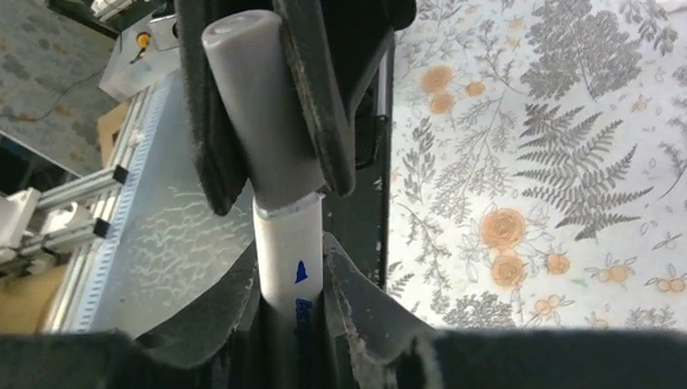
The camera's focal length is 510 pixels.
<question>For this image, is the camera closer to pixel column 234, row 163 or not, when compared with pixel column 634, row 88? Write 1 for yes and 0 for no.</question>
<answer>1</answer>
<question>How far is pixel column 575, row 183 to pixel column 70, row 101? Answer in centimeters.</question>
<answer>237.4 centimetres</answer>
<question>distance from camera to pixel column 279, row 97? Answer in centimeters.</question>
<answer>7.8 centimetres</answer>
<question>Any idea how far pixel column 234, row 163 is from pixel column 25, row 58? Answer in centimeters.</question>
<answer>255.0 centimetres</answer>
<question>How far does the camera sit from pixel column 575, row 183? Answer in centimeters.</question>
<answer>46.2 centimetres</answer>
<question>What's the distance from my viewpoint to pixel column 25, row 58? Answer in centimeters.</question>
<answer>212.8 centimetres</answer>
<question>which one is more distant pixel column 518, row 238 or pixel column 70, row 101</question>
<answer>Pixel column 70, row 101</answer>
